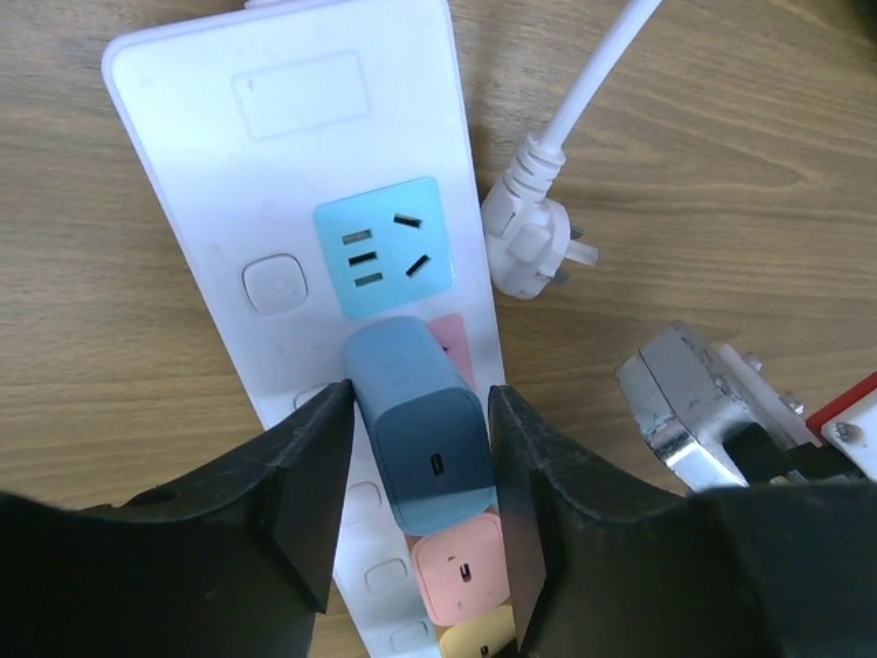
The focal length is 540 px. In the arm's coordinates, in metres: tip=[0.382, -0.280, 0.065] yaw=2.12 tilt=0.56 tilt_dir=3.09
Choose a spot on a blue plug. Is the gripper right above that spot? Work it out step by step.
Blue plug: at (421, 411)
Spot straight below the gripper: (421, 395)
Offset right in the picture ≈ -0.007 m
Offset up in the picture ≈ 0.010 m (measured in the arm's xy plane; from this camera angle, the point appears below the landing spot)
Picture right, in the arm's axes = (cos(yaw), sin(yaw)) = (cos(2.12), sin(2.12)) = (-0.522, 0.853)
Picture up, in the arm's axes = (-sin(yaw), cos(yaw)) = (-0.853, -0.522)
Move = offset right × picture right + offset up × picture up = -0.007 × (-0.522, 0.853) + 0.010 × (-0.853, -0.522) = (-0.005, -0.011) m
Goal = tip + move = (0.382, -0.280) + (-0.005, -0.011) = (0.377, -0.291) m
Distance to move = √((-0.005)² + (-0.011)²) = 0.012 m
Lined up (within 0.02 m)? 0.012 < 0.02, so yes
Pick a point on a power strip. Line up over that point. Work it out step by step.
Power strip: at (296, 129)
Spot straight below the gripper: (421, 395)
Offset right in the picture ≈ -0.025 m
Offset up in the picture ≈ 0.070 m
Picture right, in the arm's axes = (cos(yaw), sin(yaw)) = (cos(2.12), sin(2.12)) = (-0.522, 0.853)
Picture up, in the arm's axes = (-sin(yaw), cos(yaw)) = (-0.853, -0.522)
Move = offset right × picture right + offset up × picture up = -0.025 × (-0.522, 0.853) + 0.070 × (-0.853, -0.522) = (-0.047, -0.058) m
Goal = tip + move = (0.382, -0.280) + (-0.047, -0.058) = (0.335, -0.338) m
Distance to move = √((-0.047)² + (-0.058)²) = 0.075 m
Lined up already (within 0.02 m)? 0.075 ≥ 0.02, so no
